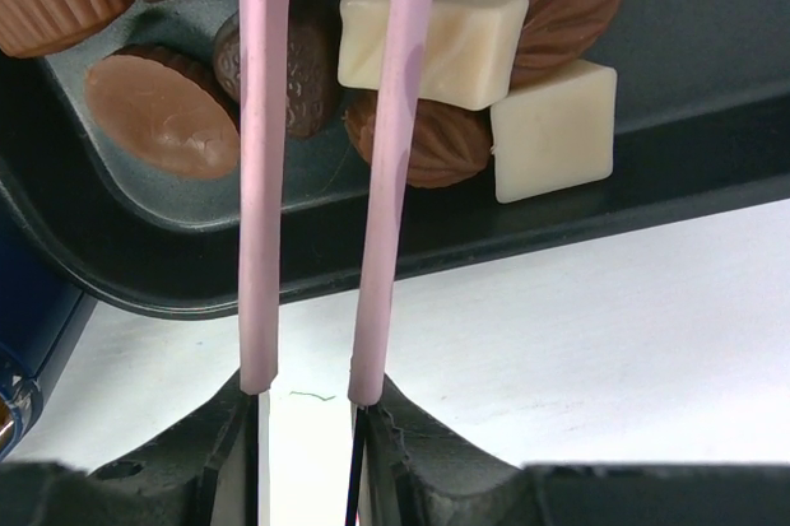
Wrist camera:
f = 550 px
Between the black tray at (735, 64) and the image centre, which has the larger pixel x-coordinate, the object or the centre?
(A) the object
(B) the centre
A
On a centred gripper, which side is a bumper pad against the black tray at (735, 64) least needed, right or left?
(A) left
(B) right
A
